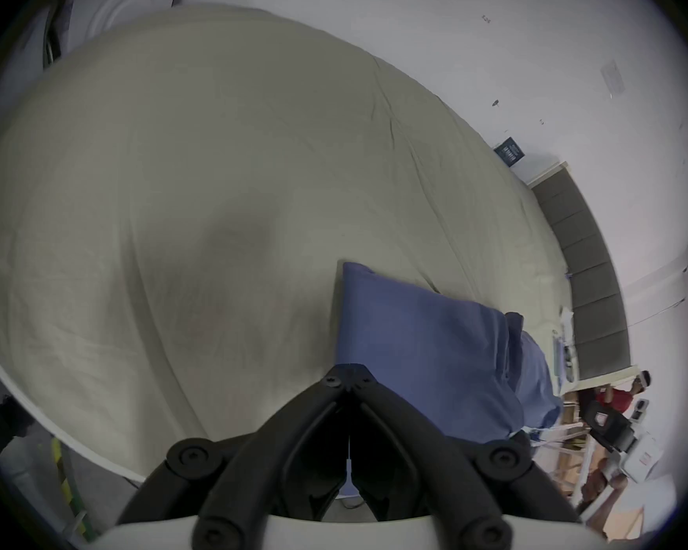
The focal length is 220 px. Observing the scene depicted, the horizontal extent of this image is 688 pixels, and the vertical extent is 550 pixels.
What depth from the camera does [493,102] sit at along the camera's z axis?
684 millimetres

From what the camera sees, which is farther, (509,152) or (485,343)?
(509,152)

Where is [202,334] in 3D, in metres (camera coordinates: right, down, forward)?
(-0.075, 0.032, 0.101)

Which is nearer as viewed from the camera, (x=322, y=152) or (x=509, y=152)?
(x=322, y=152)

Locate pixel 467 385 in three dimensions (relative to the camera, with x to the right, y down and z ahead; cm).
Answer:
(12.7, 11.7, 19.1)

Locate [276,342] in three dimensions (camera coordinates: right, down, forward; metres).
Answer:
(-0.038, 0.039, 0.120)

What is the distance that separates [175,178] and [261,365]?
13.4 centimetres

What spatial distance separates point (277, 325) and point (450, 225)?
234mm

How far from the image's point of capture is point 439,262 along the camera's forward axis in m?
0.22

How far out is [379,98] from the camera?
299mm

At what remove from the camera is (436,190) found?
0.27m

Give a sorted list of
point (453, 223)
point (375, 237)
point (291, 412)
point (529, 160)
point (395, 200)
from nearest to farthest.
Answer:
1. point (291, 412)
2. point (375, 237)
3. point (395, 200)
4. point (453, 223)
5. point (529, 160)

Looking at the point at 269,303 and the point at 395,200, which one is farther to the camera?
the point at 395,200

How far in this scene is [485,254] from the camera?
288 mm

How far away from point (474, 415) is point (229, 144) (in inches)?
13.47

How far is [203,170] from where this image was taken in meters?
0.12

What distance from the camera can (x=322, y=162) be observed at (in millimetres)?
181

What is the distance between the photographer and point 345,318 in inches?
5.84

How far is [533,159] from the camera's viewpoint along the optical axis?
86.4cm

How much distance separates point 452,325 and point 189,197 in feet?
0.79

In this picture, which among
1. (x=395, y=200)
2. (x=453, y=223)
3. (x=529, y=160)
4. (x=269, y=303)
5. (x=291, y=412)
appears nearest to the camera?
(x=291, y=412)

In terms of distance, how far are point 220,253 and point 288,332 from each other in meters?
0.06

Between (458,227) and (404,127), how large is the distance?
18.4 centimetres
